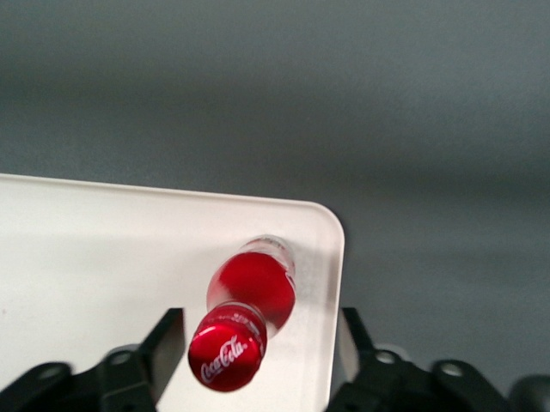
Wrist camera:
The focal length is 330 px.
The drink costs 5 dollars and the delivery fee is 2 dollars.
### How far away from the viewer does the tray at 103,249 sit, in millimeters? Just the number.
301

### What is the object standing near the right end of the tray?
A Coca-Cola bottle

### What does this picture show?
A Coca-Cola bottle with a red cap stands in a white tray on a dark grey surface, with black gripper fingers on either side at the bottom of the view.

### How much distance lies between the tray at 103,249 and point 158,175, point to point, in millimeters? Just the number.
84

### At what distance from the camera does point 158,175 appear, in millimeters? Just the number.
303

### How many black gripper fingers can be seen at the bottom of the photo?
There are two black gripper fingers.

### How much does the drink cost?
The drink costs 5 dollars.

